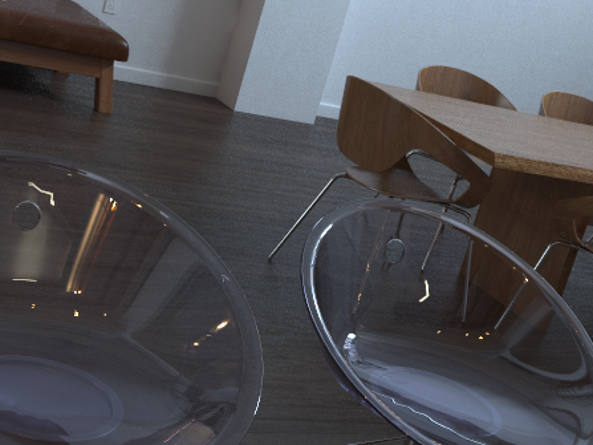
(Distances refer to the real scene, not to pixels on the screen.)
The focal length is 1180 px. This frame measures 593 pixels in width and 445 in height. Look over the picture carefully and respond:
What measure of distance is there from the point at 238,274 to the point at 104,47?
2.18 meters

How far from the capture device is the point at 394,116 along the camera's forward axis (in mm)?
4307

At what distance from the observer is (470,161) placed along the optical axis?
4.39 meters

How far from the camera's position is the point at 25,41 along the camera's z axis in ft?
19.6

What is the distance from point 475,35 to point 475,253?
6.69 m

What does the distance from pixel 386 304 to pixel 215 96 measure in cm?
582

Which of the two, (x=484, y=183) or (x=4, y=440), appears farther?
(x=484, y=183)

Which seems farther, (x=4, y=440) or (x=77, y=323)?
(x=77, y=323)

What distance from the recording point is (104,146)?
18.7ft

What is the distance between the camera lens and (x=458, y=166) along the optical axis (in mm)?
4388

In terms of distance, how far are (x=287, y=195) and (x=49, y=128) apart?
1.21 m

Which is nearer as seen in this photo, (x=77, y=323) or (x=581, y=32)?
(x=77, y=323)

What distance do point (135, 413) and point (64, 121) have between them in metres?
4.63

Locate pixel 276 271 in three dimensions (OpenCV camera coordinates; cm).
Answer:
(-8, 19, 467)

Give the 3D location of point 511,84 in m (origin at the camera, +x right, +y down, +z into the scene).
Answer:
(1.60, -1.03, 8.76)

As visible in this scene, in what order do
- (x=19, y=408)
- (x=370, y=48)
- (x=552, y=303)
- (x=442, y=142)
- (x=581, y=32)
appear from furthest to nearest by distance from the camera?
(x=581, y=32), (x=370, y=48), (x=442, y=142), (x=552, y=303), (x=19, y=408)

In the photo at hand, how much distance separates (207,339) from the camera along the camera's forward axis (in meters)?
1.56

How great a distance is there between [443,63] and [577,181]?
4088 mm

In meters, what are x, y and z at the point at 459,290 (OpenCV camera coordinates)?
(0.27, 0.11, 1.97)

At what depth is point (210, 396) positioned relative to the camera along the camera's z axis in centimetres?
149

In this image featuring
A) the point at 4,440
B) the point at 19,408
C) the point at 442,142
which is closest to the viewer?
the point at 4,440

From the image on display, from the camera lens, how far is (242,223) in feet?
16.9

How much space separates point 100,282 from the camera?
1616 millimetres
